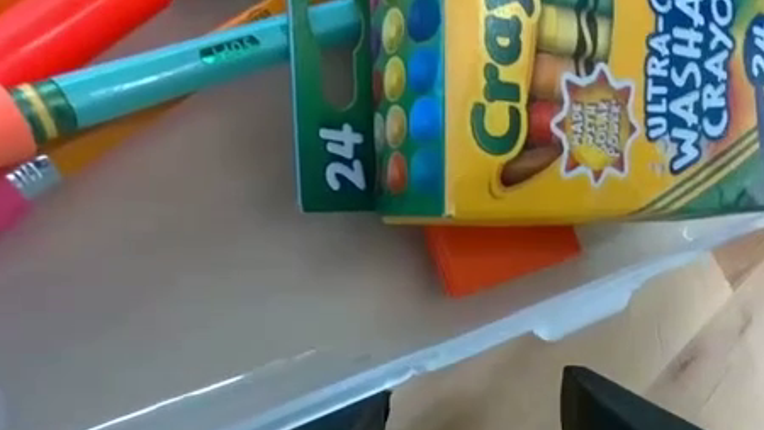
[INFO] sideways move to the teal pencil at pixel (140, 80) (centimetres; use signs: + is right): -5.8
